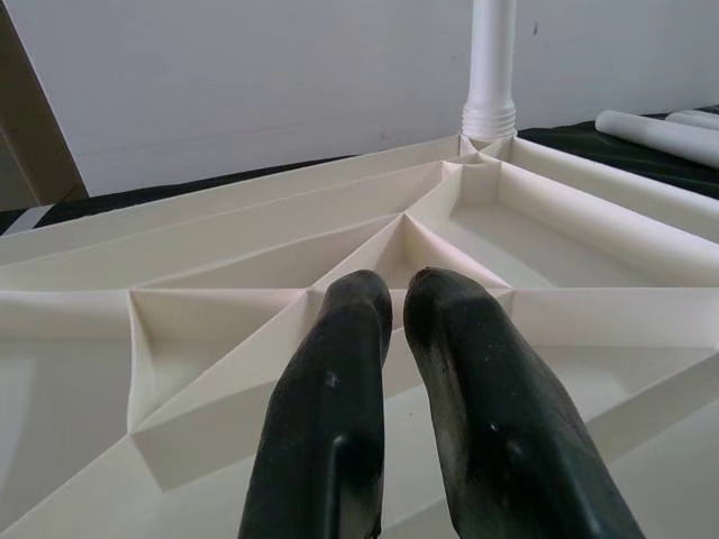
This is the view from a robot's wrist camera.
[INFO] more remote of pixel column 191, row 394 and pixel column 460, row 361: pixel column 191, row 394
[INFO] pixel column 219, row 382 distance from lens (centimeters): 18.0
[INFO] pixel column 210, row 373 depth from viewpoint (centimeters): 17.6
[INFO] estimated depth of pixel column 674, row 356 (centimeters): 20.5
[INFO] pixel column 144, row 495 depth from viewpoint (centimeters): 16.6
